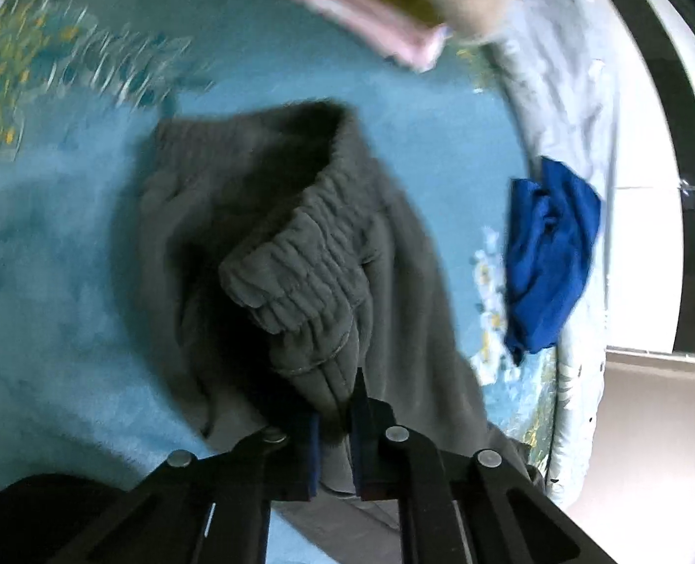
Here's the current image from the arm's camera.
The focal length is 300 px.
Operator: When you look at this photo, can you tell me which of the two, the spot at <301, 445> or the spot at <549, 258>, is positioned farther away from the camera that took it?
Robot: spot at <549, 258>
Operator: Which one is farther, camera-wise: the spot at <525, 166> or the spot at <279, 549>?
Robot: spot at <525, 166>
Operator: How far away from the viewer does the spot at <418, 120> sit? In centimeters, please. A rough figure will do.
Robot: 26
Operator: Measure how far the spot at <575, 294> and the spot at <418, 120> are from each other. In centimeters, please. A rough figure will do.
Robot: 35
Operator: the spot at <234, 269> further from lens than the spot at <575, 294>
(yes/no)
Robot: No
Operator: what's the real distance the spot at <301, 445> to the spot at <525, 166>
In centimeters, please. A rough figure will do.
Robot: 54
